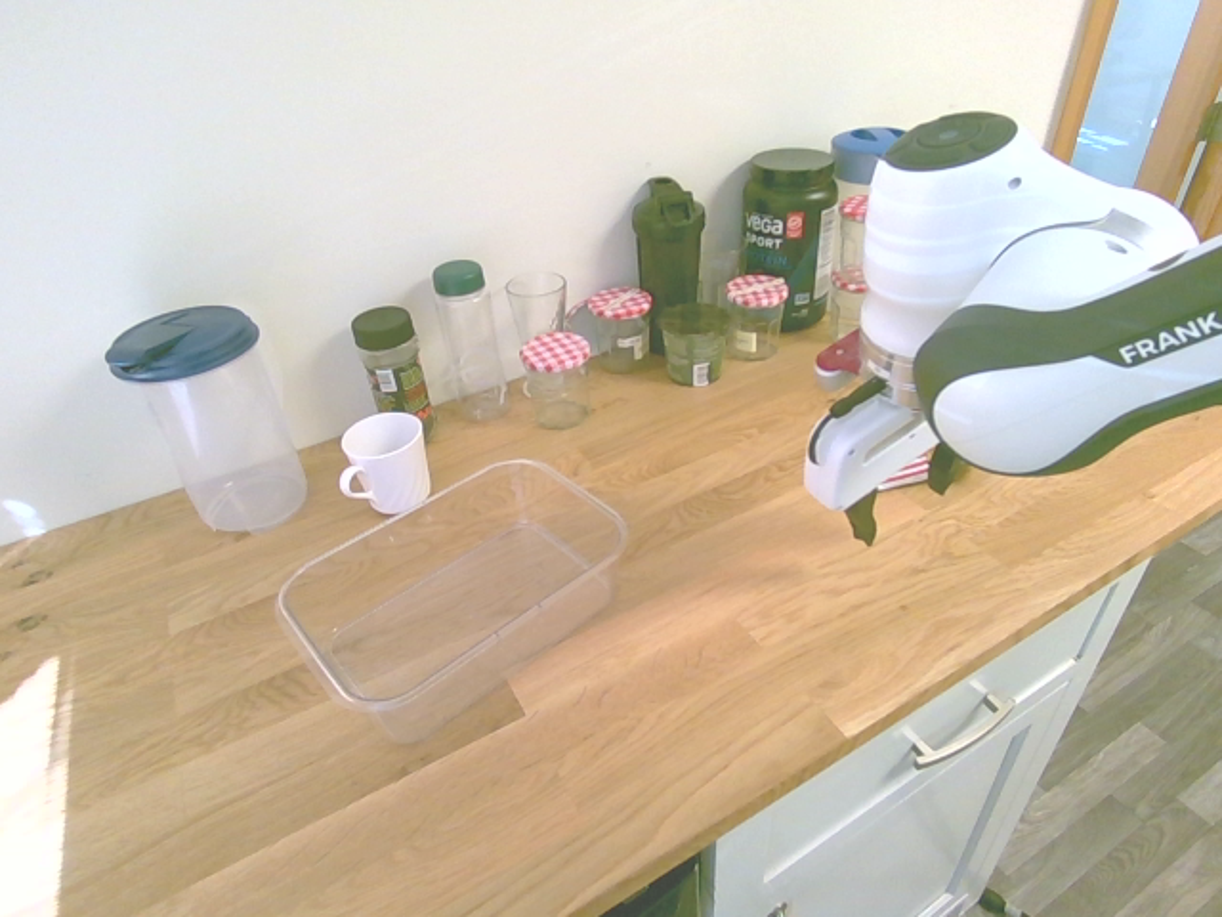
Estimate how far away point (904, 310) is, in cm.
46.8
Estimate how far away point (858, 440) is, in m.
0.522
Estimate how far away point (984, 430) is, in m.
0.375
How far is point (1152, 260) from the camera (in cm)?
37.5
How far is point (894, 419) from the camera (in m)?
0.531
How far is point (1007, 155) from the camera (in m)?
0.396
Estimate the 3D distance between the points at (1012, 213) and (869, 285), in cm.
9.2
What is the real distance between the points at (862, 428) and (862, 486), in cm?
5.9
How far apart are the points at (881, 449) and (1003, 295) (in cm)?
19.0
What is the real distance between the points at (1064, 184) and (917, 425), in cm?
20.1
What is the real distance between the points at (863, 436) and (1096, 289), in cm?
18.5
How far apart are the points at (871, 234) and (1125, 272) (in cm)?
13.5
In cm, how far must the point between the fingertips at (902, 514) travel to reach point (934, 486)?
4.1
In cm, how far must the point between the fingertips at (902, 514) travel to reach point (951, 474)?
5.4
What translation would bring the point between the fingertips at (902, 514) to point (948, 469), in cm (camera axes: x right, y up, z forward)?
3.0, 4.1, -2.3
